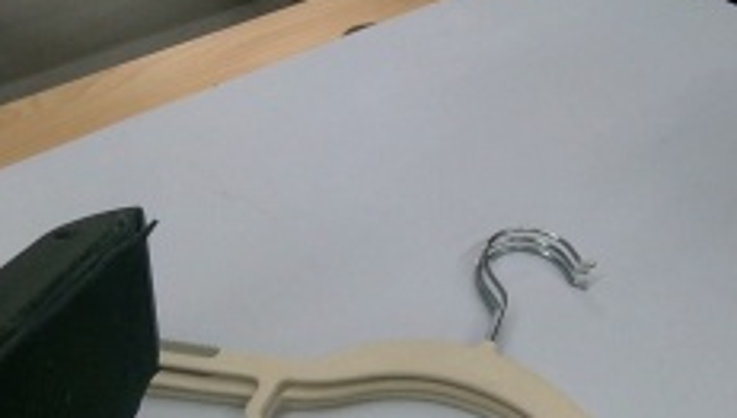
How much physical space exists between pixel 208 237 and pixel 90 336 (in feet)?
0.924

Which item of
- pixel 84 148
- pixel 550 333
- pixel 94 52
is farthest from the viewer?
pixel 94 52

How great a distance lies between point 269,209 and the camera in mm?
371

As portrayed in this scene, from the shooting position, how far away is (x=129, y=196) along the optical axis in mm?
378

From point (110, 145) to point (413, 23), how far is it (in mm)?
239

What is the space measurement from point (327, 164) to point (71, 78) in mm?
1366

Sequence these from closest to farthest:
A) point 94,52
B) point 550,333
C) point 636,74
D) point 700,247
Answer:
point 550,333 → point 700,247 → point 636,74 → point 94,52

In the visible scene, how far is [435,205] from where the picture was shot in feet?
1.226

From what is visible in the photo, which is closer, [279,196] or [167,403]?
[167,403]

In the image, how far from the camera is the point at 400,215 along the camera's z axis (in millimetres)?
368

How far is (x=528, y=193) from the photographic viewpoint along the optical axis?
1.251 feet

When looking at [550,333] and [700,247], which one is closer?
[550,333]

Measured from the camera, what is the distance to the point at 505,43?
0.501 m

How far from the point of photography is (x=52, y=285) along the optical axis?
0.075 meters

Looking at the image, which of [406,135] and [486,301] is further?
[406,135]

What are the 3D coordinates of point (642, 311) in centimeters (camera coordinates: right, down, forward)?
(12.9, 4.8, 32.1)

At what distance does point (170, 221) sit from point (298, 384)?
0.407ft

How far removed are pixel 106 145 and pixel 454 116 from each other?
0.689ft

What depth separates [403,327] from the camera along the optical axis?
315 mm

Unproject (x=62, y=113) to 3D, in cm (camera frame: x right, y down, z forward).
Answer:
(-20.4, -6.4, 46.7)

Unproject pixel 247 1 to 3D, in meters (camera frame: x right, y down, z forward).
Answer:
(-0.322, -0.555, 1.850)

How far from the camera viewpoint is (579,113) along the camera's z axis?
0.438m

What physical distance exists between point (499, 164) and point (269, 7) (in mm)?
1558
